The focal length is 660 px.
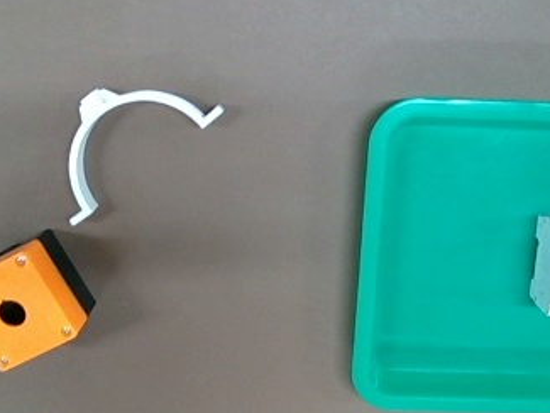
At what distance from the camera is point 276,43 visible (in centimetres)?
50.3

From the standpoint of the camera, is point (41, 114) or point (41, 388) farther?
point (41, 388)

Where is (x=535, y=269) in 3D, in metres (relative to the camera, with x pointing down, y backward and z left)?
(0.053, -0.545, -0.218)

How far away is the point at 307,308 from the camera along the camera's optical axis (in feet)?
1.83

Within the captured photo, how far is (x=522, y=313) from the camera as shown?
55.9cm

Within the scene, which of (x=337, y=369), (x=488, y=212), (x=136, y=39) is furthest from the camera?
(x=337, y=369)

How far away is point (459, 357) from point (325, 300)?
0.427 ft

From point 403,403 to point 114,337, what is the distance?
0.26 meters

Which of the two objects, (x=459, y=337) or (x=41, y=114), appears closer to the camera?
(x=41, y=114)

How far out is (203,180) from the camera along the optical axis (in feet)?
1.74

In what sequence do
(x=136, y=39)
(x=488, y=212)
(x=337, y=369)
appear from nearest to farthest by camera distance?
(x=136, y=39) < (x=488, y=212) < (x=337, y=369)

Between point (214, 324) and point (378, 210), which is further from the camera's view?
point (214, 324)

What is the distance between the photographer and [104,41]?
0.50 meters

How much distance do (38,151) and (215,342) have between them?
0.22 metres

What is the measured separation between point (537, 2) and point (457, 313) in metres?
0.26

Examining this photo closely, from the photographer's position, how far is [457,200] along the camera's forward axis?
534mm

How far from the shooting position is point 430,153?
524mm

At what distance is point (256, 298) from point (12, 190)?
0.22m

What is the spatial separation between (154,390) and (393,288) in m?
0.23

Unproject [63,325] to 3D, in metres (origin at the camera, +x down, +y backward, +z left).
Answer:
(0.091, -0.492, 0.161)

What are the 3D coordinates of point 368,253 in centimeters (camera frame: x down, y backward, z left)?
(3.7, -52.1, -7.4)

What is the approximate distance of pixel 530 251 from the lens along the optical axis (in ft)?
1.79

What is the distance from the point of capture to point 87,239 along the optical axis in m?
0.54
